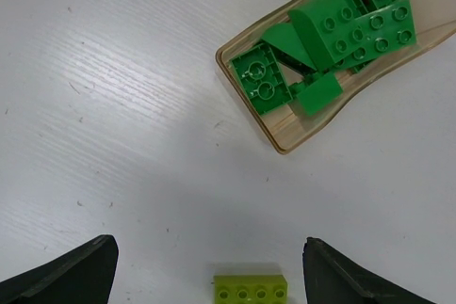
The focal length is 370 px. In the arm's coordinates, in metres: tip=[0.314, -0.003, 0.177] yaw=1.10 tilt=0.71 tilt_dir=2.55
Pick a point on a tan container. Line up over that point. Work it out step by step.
Tan container: pixel (446, 4)
Going straight down, the gripper lands at: (192, 189)
Error right in the picture ≈ 0.189 m
Error up in the picture ≈ 0.142 m
Picture right, in the arm's axes = (cos(yaw), sin(yaw)) = (cos(1.10), sin(1.10)) = (0.454, 0.891)
Picture up, in the arm's axes = (-sin(yaw), cos(yaw)) = (-0.891, 0.454)
Move = error right × picture right + error up × picture up = 0.189 × (0.454, 0.891) + 0.142 × (-0.891, 0.454) = (-0.041, 0.233) m
New position = tip + move = (0.314, -0.003) + (-0.041, 0.233) = (0.273, 0.230) m
Distance to move = √((-0.041)² + 0.233²) = 0.237 m
Already lined up (within 0.02 m)? 0.237 ≥ 0.02, so no
